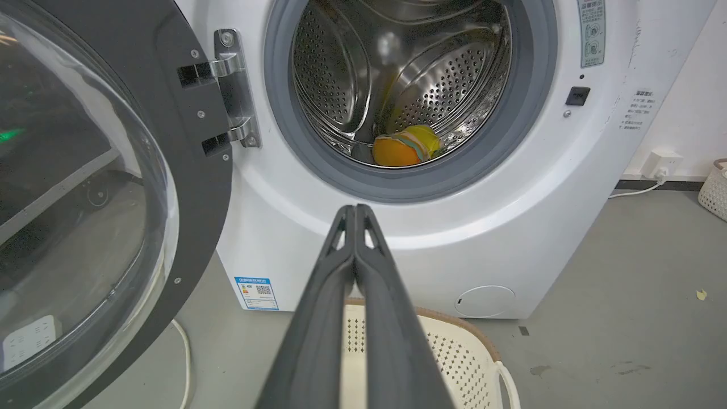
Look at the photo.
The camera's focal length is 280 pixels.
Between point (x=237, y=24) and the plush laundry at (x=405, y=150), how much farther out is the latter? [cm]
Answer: 31.2
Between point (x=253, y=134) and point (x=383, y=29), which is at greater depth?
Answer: point (x=383, y=29)
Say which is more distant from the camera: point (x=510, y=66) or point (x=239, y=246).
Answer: point (x=239, y=246)
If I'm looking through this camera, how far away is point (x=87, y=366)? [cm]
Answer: 20.0
